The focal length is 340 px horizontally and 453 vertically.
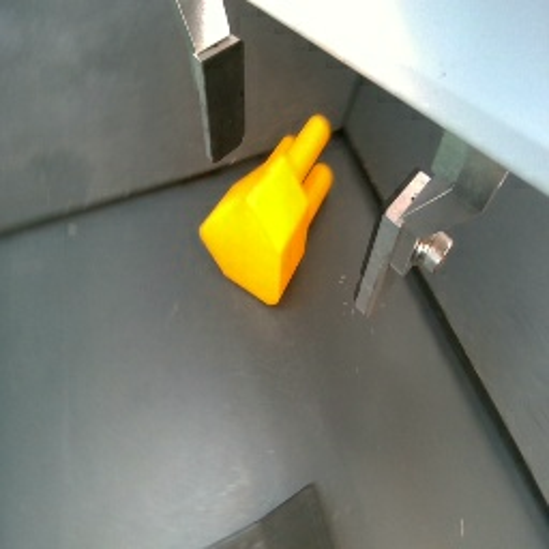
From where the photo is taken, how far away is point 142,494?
0.190 m

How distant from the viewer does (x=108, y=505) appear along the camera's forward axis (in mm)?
188

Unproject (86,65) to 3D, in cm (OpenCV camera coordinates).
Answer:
(-13.9, -12.2, 25.5)

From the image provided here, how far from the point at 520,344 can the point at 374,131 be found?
0.163m

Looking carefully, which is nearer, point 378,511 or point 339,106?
point 378,511

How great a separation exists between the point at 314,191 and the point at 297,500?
6.50 inches

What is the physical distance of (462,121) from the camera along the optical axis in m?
0.066

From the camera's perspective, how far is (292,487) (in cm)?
19.1

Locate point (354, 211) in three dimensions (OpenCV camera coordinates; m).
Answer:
(0.072, -0.041, 0.279)

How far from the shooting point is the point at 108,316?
238 millimetres

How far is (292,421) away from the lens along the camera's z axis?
20.7 cm

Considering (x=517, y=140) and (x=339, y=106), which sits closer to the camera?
(x=517, y=140)

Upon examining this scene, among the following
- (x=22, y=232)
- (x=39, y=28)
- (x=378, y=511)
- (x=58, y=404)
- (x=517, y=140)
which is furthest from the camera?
(x=22, y=232)

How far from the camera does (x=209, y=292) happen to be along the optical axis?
0.809 feet

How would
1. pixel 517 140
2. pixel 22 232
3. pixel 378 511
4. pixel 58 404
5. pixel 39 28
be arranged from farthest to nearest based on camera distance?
pixel 22 232 → pixel 39 28 → pixel 58 404 → pixel 378 511 → pixel 517 140

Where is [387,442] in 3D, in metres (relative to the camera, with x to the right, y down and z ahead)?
(0.072, 0.075, 0.201)

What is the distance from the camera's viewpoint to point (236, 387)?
217mm

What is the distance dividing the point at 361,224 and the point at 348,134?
0.241ft

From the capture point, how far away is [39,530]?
0.598ft

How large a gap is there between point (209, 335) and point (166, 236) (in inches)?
3.02

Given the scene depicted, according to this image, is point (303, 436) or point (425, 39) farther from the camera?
point (303, 436)

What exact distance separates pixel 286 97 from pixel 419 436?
22.4 cm

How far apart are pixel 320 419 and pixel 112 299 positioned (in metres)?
0.160
